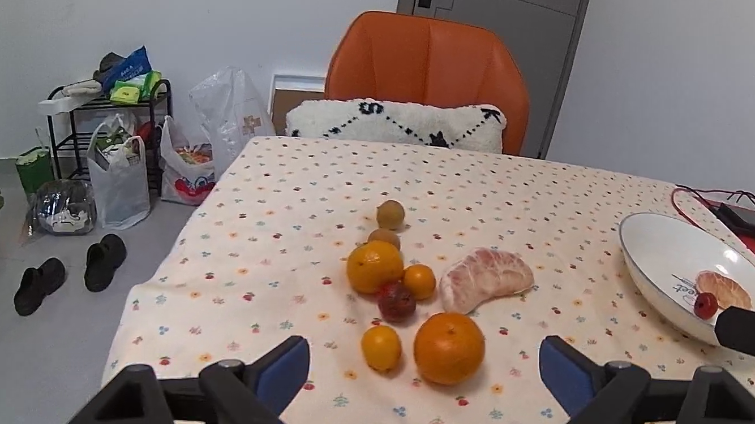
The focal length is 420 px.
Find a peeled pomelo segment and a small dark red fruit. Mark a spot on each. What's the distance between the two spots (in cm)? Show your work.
Peeled pomelo segment: pixel (487, 273), depth ≈ 32.0 cm
Small dark red fruit: pixel (707, 304), depth ≈ 32.4 cm
Offset in the image plane ≈ 21.6 cm
Depth offset = 32.4 - 32.0 = 0.4 cm
Distance = √(offset in the image plane² + depth offset²) = √(21.6² + 0.4²) = 21.6 cm
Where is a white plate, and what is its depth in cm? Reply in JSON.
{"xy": [665, 253], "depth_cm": 41.5}
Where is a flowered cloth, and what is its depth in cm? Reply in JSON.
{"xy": [254, 271], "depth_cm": 29.4}
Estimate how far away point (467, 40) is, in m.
0.943
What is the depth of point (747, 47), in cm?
89.1
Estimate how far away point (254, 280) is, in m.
0.283
